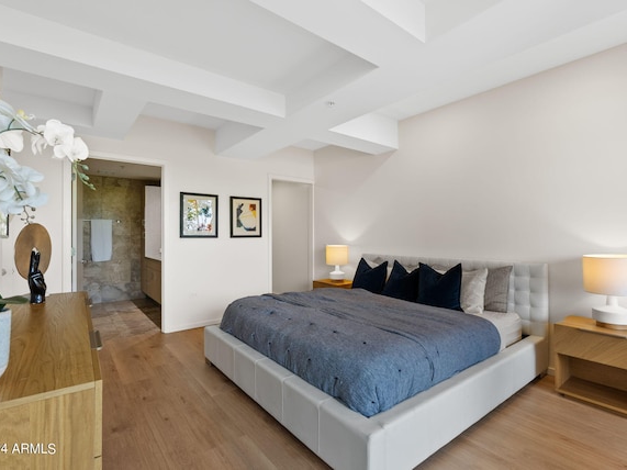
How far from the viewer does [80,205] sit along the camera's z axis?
521 cm

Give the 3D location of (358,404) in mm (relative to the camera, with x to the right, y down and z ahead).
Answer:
(240, 894, 1713)

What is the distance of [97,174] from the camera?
6190 mm

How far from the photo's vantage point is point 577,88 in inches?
109

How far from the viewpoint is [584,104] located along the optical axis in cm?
273

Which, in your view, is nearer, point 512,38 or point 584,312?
point 512,38

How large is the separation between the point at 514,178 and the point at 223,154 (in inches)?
146

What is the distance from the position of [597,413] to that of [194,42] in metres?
4.02

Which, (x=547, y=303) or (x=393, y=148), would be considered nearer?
(x=547, y=303)

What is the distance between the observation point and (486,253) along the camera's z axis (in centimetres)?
343

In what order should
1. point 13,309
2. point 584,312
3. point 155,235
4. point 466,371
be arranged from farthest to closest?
point 155,235
point 584,312
point 466,371
point 13,309

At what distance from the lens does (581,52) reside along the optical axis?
2.64 m

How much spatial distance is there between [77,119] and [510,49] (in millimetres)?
4052

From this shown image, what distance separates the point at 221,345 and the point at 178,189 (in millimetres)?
2445

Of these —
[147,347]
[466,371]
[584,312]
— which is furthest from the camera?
[147,347]

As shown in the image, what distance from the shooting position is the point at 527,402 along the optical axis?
2.47m

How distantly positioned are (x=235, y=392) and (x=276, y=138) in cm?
277

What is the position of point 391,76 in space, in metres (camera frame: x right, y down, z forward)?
(0.59, -1.19, 2.42)

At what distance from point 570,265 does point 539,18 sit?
2.10 metres

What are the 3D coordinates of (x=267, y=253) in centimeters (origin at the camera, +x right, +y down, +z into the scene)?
(-74, 29, 535)

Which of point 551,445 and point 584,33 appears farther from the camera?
point 584,33

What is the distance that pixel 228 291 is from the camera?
4.92 m

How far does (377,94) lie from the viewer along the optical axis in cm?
273
